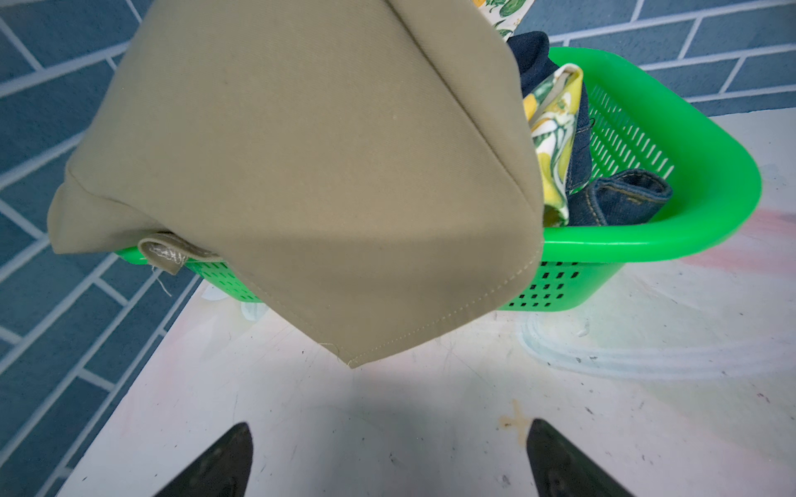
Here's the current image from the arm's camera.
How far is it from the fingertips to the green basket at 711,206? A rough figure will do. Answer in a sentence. The distance from the fingertips to the green basket at 711,206 is 15 cm.
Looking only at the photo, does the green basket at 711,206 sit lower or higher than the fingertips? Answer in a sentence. In the photo, the green basket at 711,206 appears higher than the fingertips.
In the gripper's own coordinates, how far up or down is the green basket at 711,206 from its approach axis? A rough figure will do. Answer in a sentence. The up/down move of the end effector in its own frame that lines it up with the green basket at 711,206 is 5 cm up.
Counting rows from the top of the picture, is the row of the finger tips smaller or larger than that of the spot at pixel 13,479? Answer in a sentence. The row number is smaller for the finger tips.
